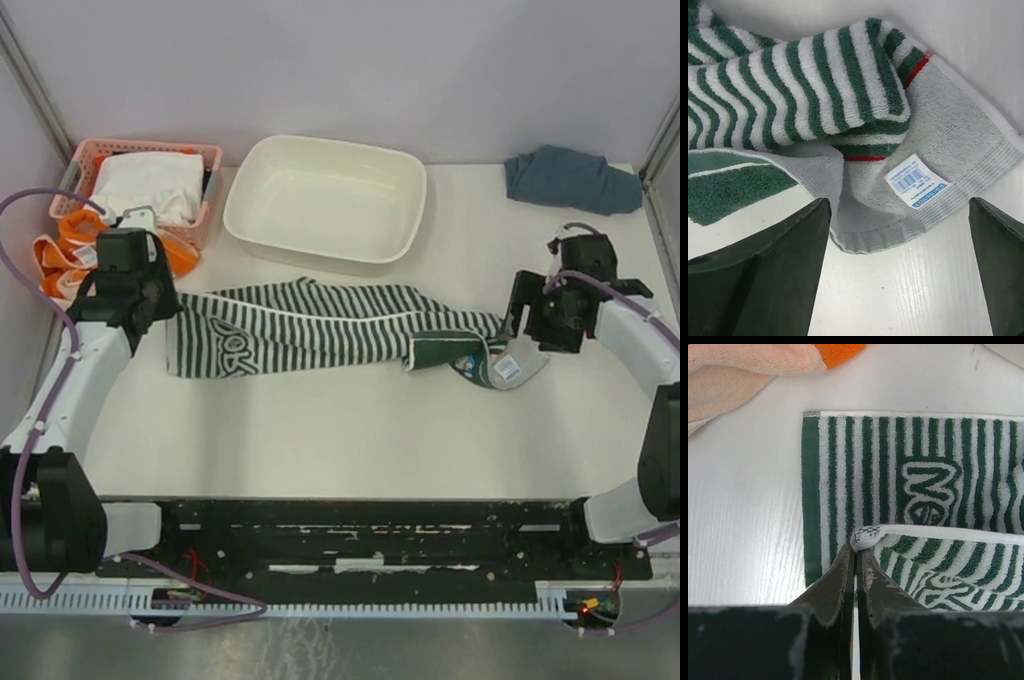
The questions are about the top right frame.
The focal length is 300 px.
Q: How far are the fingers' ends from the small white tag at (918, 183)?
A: 6.9 cm.
